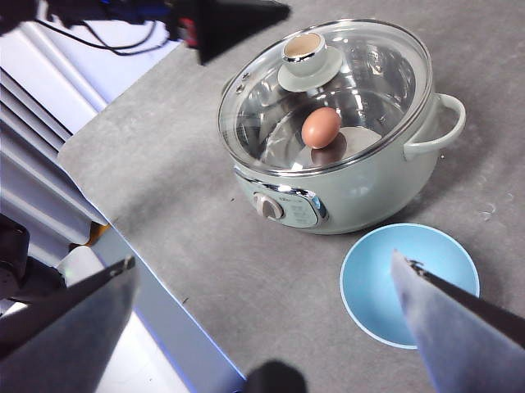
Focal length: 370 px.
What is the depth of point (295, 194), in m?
0.37
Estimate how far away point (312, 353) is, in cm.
38.6
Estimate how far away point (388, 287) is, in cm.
38.5
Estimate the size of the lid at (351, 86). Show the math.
Physical size ≈ 23.1 cm
Edges: (223, 138), (428, 56)
Size in pixels = √((428 − 223)² + (138 − 56)²) = 221 px
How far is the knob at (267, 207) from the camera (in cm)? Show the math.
Physical size ≈ 3.8 cm
Edges: (253, 200), (282, 215)
Size in pixels = √((282 − 253)² + (215 − 200)²) = 33 px
Depth = focal length × physical size ÷ size in pixels = 370 × 3.8 ÷ 33 = 42.6 cm
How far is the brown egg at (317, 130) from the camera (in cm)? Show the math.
Physical size ≈ 5.3 cm
Edges: (305, 143), (336, 112)
Size in pixels = √((336 − 305)² + (143 − 112)²) = 44 px
Depth = focal length × physical size ÷ size in pixels = 370 × 5.3 ÷ 44 = 44.6 cm
